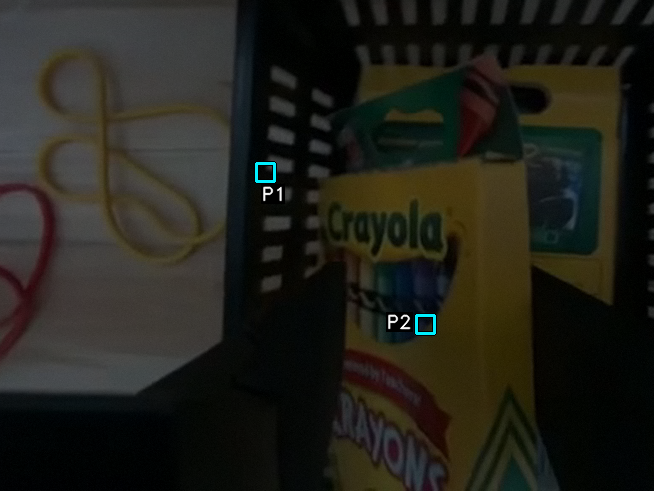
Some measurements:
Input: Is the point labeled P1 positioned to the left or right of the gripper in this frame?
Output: Left.
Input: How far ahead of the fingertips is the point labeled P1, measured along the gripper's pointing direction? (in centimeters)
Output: Around 2.0cm to go.
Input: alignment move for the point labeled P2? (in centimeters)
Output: Shift 0.1cm left and 0.8cm down.
